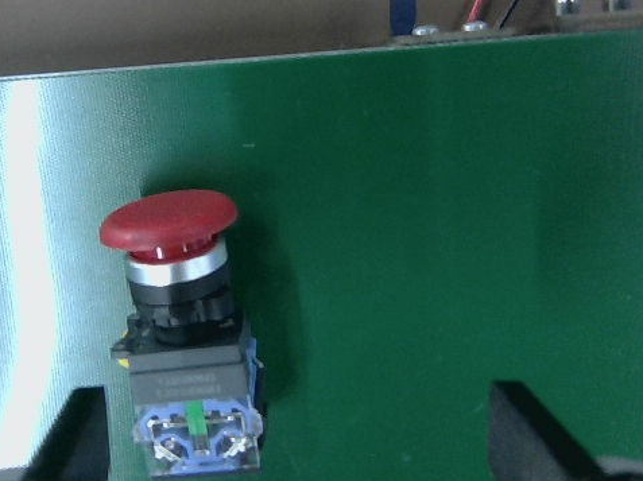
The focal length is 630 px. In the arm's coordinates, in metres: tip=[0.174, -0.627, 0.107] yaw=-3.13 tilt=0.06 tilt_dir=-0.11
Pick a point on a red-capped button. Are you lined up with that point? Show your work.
Red-capped button: pixel (177, 321)
Going straight down, the gripper lands at: (293, 338)
Gap right in the picture ≈ -0.032 m
Gap up in the picture ≈ 0.015 m
Picture right, in the arm's axes = (cos(yaw), sin(yaw)) = (cos(-3.13), sin(-3.13)) = (-1.000, -0.012)
Picture up, in the arm's axes = (-sin(yaw), cos(yaw)) = (0.012, -1.000)
Move = gap right · picture right + gap up · picture up = -0.032 · (-1.000, -0.012) + 0.015 · (0.012, -1.000) = (0.032, -0.015) m
Target = tip + move = (0.174, -0.627) + (0.032, -0.015) = (0.206, -0.642) m
Distance to move = √(0.032² + (-0.015)²) = 0.035 m
Lined up (within 0.02 m)? 0.035 ≥ 0.02, so no
